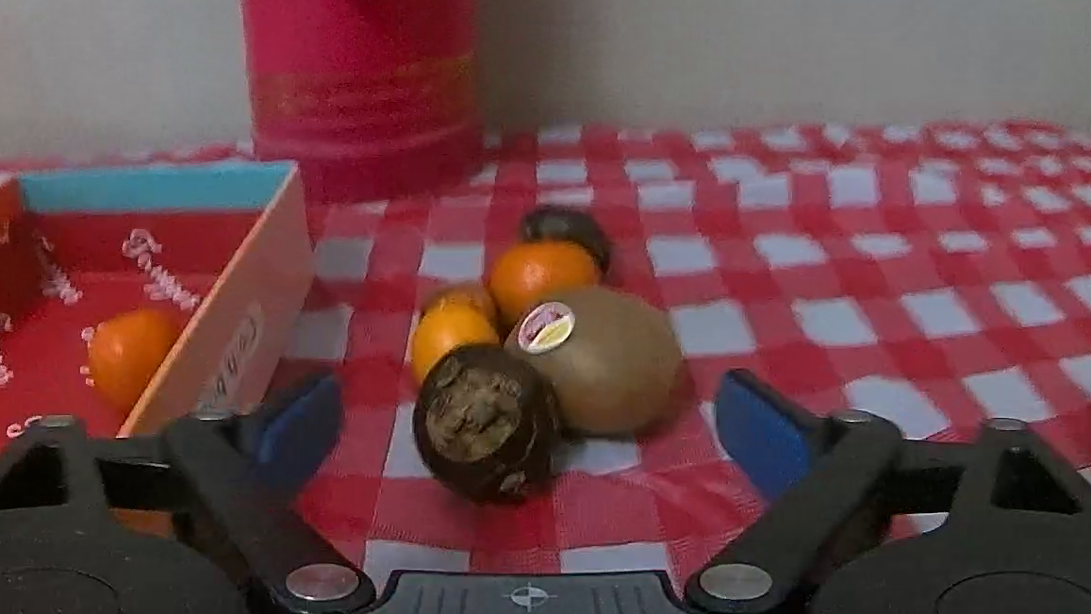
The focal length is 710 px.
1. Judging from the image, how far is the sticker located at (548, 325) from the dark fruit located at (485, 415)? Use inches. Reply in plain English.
The segment joining the sticker located at (548, 325) and the dark fruit located at (485, 415) has a length of 1.5 in.
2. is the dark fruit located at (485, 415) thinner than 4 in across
Yep.
